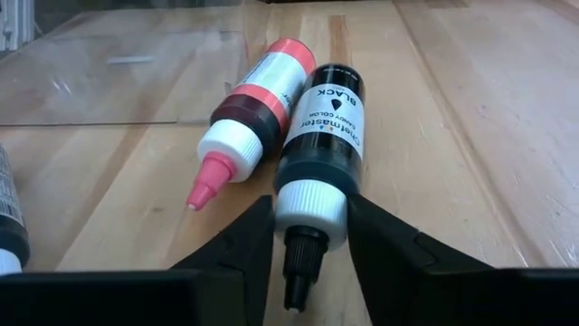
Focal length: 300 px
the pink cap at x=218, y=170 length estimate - 25 mm
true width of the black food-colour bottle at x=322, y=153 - 27 mm
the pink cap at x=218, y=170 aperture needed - 11 mm
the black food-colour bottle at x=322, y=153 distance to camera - 108 mm
